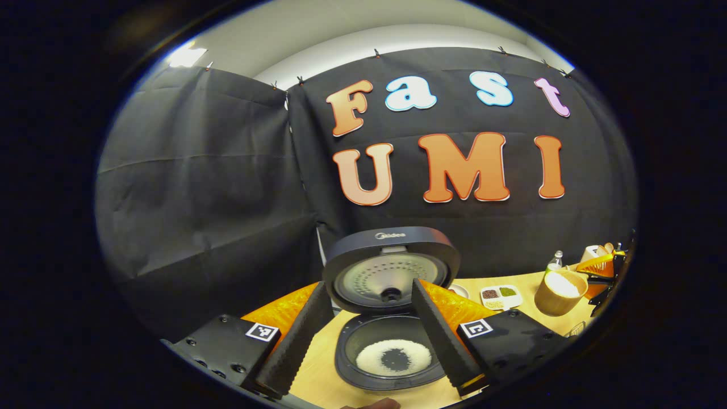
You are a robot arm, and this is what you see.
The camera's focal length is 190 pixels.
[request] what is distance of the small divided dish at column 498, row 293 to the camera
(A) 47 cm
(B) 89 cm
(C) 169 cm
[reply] (A) 47 cm
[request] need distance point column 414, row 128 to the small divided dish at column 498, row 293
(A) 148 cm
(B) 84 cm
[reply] (B) 84 cm
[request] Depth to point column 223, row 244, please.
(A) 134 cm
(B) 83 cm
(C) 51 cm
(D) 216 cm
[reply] (C) 51 cm
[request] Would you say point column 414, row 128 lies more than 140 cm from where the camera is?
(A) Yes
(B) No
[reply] (B) No
